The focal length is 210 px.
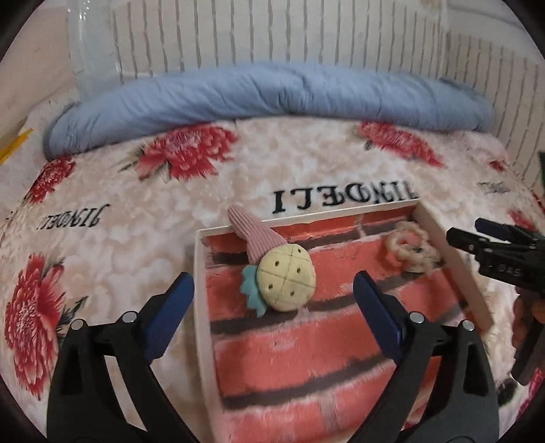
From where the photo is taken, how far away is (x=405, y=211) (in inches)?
11.19

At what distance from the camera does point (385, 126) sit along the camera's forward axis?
1.879 feet

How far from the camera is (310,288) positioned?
185 mm

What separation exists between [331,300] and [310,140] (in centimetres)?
37.0

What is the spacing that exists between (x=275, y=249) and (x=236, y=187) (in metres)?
0.177

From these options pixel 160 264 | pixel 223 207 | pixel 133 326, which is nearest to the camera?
pixel 133 326

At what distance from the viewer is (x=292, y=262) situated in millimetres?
183

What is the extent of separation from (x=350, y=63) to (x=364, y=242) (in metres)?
0.998

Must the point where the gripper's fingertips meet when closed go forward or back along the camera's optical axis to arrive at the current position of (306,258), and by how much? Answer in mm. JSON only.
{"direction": "forward", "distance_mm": 61}

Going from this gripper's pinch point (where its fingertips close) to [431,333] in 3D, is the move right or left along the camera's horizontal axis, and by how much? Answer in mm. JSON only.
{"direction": "right", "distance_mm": 61}

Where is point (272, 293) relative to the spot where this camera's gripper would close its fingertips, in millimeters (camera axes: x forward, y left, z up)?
(45, -1, -32)

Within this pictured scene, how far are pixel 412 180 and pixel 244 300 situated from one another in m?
0.393

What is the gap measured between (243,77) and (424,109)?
25.11 inches

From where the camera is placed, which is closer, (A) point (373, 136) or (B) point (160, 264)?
(B) point (160, 264)

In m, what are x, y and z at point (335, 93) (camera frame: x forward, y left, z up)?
(0.530, -0.188, 0.368)

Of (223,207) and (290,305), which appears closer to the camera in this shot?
(290,305)

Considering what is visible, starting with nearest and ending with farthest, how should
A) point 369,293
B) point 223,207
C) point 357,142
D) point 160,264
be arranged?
point 369,293 < point 160,264 < point 223,207 < point 357,142

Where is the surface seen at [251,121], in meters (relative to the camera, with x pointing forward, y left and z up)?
(0.543, 0.058, 0.266)

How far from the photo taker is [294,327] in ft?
0.601

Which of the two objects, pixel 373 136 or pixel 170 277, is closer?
pixel 170 277

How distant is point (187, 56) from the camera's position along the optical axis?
688 mm

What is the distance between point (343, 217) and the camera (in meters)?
0.265

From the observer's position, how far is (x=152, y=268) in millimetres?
224

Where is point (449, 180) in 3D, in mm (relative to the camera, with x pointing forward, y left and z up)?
(370, -428, 88)

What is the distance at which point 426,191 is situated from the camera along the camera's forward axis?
0.342 metres

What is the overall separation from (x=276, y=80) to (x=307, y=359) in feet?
2.049

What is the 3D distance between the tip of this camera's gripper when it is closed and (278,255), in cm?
5.6
